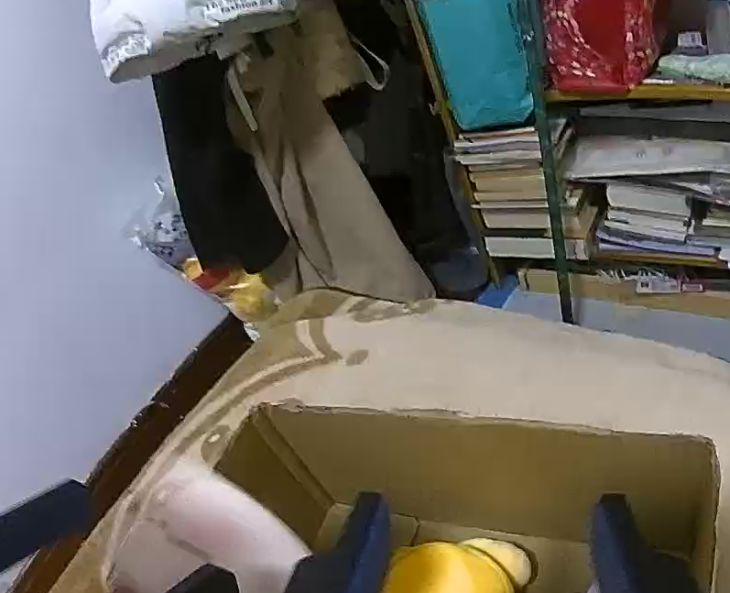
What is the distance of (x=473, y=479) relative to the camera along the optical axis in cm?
27.8

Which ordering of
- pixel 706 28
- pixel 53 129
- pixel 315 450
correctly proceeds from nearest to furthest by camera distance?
pixel 315 450
pixel 706 28
pixel 53 129

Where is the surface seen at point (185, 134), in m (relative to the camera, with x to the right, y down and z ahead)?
(-0.335, -0.296, 0.971)

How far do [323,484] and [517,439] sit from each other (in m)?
0.16

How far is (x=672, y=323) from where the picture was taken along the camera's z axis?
0.91 metres

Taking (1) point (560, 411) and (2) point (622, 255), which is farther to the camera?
(2) point (622, 255)

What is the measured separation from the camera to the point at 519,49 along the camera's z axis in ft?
2.59

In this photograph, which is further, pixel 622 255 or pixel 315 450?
pixel 622 255

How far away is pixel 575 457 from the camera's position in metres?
0.23

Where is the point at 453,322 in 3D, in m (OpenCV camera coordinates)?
(0.080, 0.023, 0.509)

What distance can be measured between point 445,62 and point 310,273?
1.704 ft

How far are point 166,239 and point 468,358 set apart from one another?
0.84m

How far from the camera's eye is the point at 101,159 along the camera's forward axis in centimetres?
110.4

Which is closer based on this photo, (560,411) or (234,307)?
(560,411)

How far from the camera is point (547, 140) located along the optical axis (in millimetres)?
825

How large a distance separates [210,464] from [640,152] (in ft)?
2.64

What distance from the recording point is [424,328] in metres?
0.51

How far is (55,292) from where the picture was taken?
1.08 m

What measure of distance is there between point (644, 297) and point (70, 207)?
116.5 centimetres

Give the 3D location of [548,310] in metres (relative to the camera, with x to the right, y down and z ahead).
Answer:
(0.362, 0.024, 1.085)

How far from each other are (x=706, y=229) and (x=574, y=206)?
0.24 metres

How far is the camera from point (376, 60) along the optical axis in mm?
1041

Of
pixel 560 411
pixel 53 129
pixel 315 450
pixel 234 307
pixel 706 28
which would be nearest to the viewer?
pixel 315 450
